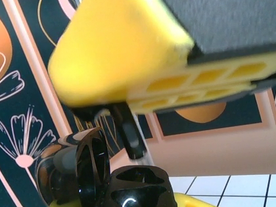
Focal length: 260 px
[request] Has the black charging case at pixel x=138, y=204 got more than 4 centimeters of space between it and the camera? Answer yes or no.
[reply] yes
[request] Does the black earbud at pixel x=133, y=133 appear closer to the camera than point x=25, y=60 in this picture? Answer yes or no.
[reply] yes
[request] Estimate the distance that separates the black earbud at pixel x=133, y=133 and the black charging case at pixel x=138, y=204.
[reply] 2 centimeters
